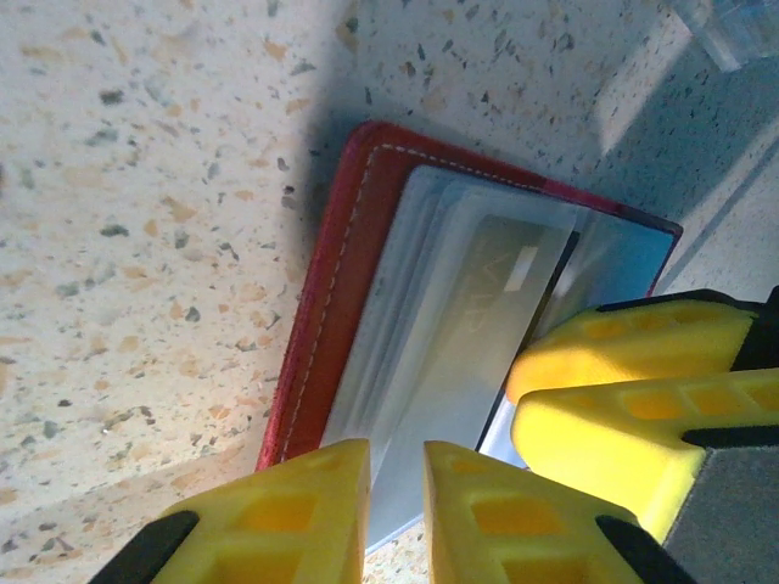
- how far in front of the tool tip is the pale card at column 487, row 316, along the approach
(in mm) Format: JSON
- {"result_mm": 33}
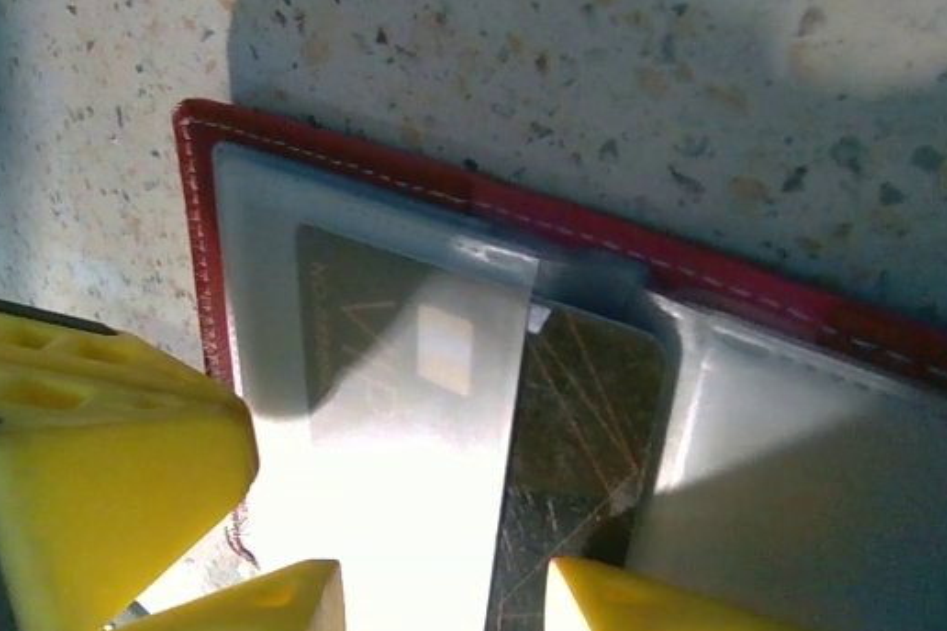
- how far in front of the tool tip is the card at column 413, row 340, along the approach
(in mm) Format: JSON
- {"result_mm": 18}
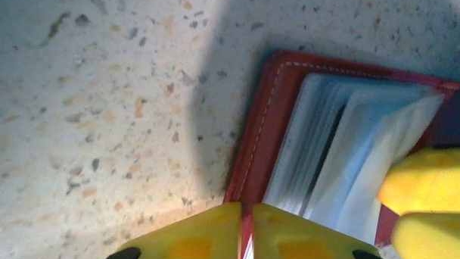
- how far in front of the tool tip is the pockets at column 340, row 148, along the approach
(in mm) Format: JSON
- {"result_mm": 14}
